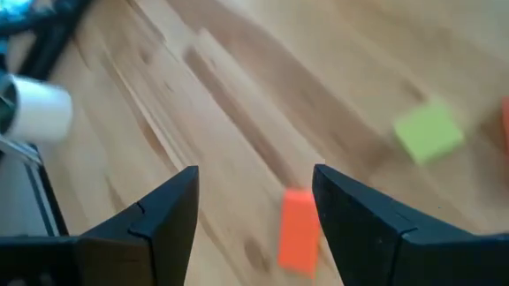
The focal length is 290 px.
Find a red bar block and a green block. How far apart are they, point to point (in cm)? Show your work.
Red bar block: pixel (300, 234), depth ~ 23.4 cm
Green block: pixel (429, 134), depth ~ 18.1 cm
Difference in the image plane ~ 10.9 cm
Depth difference = 23.4 - 18.1 = 5.3 cm
Straight-line distance = sqrt(difference in the image plane**2 + depth difference**2) = sqrt(10.9**2 + 5.3**2) = 12.1 cm
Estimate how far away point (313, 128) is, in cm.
25.1
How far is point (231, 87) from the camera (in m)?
0.301
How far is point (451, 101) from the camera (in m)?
0.201
